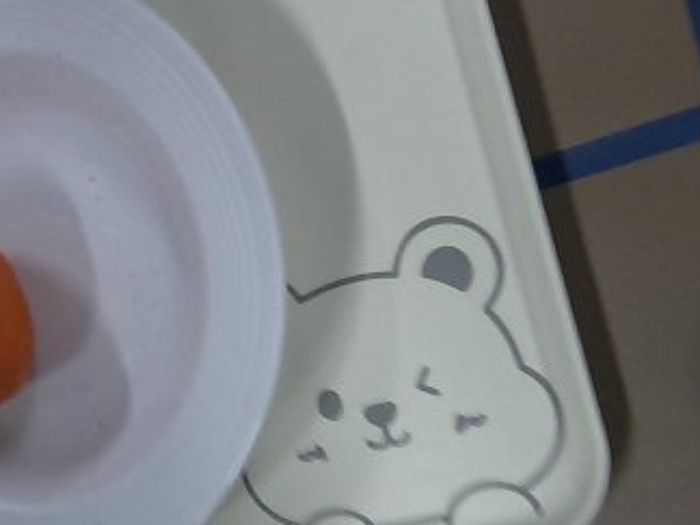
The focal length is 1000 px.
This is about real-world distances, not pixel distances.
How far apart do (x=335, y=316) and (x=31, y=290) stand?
0.125 m

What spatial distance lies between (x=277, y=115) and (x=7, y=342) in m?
0.127

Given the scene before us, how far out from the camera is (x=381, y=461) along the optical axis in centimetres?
33.3

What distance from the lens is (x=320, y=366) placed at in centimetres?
33.9

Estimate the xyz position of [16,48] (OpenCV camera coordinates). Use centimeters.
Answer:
(-11.9, -7.6, 35.6)

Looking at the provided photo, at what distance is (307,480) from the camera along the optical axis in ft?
1.128

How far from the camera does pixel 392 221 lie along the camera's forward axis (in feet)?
1.066

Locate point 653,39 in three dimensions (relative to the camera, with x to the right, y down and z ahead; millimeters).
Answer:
(87, -64, 294)

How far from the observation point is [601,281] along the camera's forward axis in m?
0.304

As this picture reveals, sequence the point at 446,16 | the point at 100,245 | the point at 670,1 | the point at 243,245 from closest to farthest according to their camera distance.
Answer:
the point at 670,1, the point at 446,16, the point at 243,245, the point at 100,245

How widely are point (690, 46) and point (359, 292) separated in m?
0.124

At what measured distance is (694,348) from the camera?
297 mm

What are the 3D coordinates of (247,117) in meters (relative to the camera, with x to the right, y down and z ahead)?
(-0.035, -0.049, 0.340)

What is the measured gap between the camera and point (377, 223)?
32.7cm

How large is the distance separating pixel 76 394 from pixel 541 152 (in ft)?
0.636

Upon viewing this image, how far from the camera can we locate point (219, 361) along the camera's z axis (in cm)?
34.3

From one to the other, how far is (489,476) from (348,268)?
8.1 cm

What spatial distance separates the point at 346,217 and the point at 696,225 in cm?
10.7

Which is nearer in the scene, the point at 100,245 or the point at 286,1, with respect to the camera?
the point at 286,1

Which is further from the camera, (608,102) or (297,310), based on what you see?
(297,310)

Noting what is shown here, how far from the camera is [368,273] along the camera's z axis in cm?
32.9

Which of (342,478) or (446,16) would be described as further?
(342,478)

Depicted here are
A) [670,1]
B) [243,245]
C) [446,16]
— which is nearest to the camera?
[670,1]
